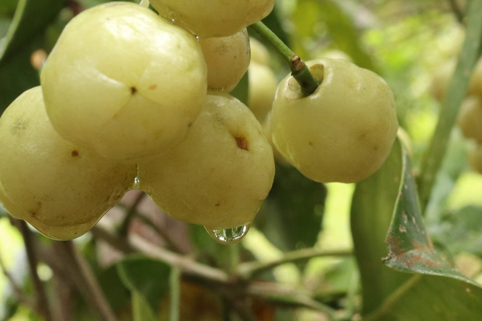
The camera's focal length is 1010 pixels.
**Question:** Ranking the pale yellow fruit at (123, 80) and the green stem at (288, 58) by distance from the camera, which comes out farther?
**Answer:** The green stem.

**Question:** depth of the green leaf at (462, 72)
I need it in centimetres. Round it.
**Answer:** 26 centimetres.

